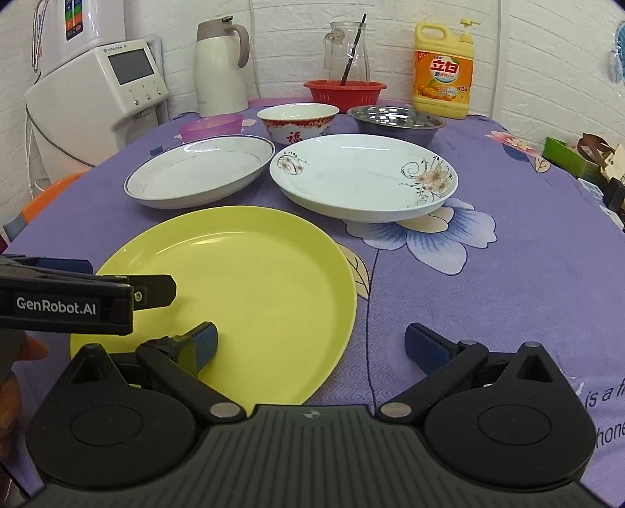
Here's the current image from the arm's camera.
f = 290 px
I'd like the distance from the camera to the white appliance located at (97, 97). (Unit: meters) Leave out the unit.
0.489
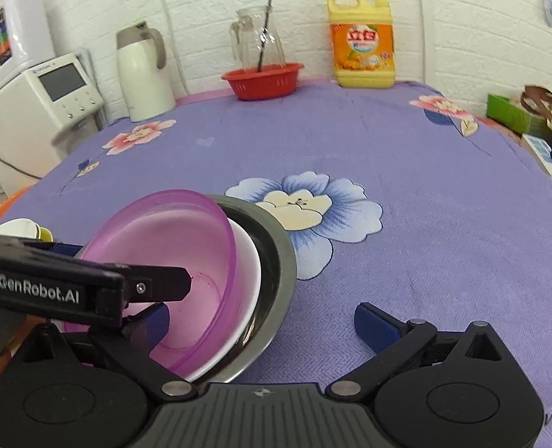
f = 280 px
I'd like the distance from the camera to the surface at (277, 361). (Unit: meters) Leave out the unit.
0.136
